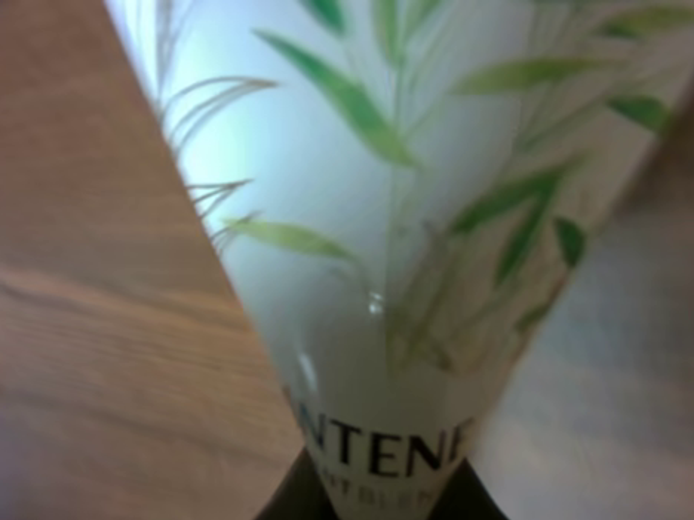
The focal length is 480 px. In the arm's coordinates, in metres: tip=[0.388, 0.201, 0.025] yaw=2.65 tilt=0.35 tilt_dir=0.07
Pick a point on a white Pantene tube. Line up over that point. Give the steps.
White Pantene tube: at (412, 138)
Spot straight below the gripper: (419, 336)
Gap right in the image ~ 0.000 m
Gap up in the image ~ 0.055 m
Image right, in the arm's axes = (cos(yaw), sin(yaw)) = (cos(2.65), sin(2.65)) = (-0.882, 0.472)
Image up, in the arm's axes = (-sin(yaw), cos(yaw)) = (-0.472, -0.882)
Move = gap right * image right + gap up * image up = 0.000 * (-0.882, 0.472) + 0.055 * (-0.472, -0.882) = (-0.026, -0.049) m
Goal = tip + move = (0.388, 0.201) + (-0.026, -0.049) = (0.362, 0.152) m
Distance to move = sqrt((-0.026)**2 + (-0.049)**2) = 0.055 m
Lined up to begin with (within 0.02 m)? 0.055 >= 0.02, so no
